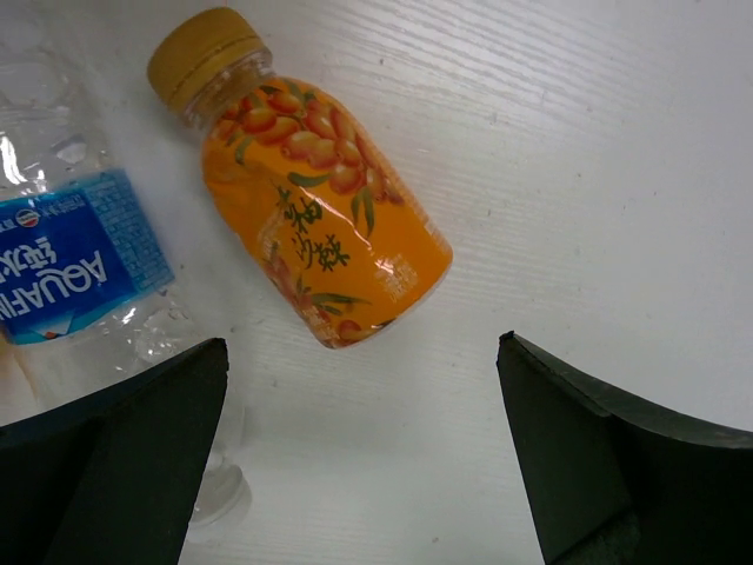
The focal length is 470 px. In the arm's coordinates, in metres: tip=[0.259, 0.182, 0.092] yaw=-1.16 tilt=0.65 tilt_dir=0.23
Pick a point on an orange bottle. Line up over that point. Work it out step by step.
Orange bottle: pixel (318, 224)
Spot straight below the gripper: (360, 337)
Gap right in the image ≈ -0.013 m
Gap up in the image ≈ 0.038 m
Image right, in the arm's axes = (cos(yaw), sin(yaw)) = (cos(-1.16), sin(-1.16)) = (0.399, -0.917)
Image up, in the arm's axes = (-sin(yaw), cos(yaw)) = (0.917, 0.399)
Move = gap right × image right + gap up × image up = -0.013 × (0.399, -0.917) + 0.038 × (0.917, 0.399) = (0.030, 0.027) m
Goal = tip + move = (0.259, 0.182) + (0.030, 0.027) = (0.289, 0.209) m
Length of the move = √(0.030² + 0.027²) = 0.040 m
Already lined up (within 0.02 m)? 0.040 ≥ 0.02, so no
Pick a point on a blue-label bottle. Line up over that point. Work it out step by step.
Blue-label bottle: pixel (72, 260)
Spot straight below the gripper: (360, 337)
Gap right in the image ≈ -0.089 m
Gap up in the image ≈ 0.029 m
Image right, in the arm's axes = (cos(yaw), sin(yaw)) = (cos(-1.16), sin(-1.16)) = (0.399, -0.917)
Image up, in the arm's axes = (-sin(yaw), cos(yaw)) = (0.917, 0.399)
Move = gap right × image right + gap up × image up = -0.089 × (0.399, -0.917) + 0.029 × (0.917, 0.399) = (-0.009, 0.093) m
Goal = tip + move = (0.259, 0.182) + (-0.009, 0.093) = (0.250, 0.275) m
Length of the move = √((-0.009)² + 0.093²) = 0.093 m
Already lined up (within 0.02 m)? 0.093 ≥ 0.02, so no
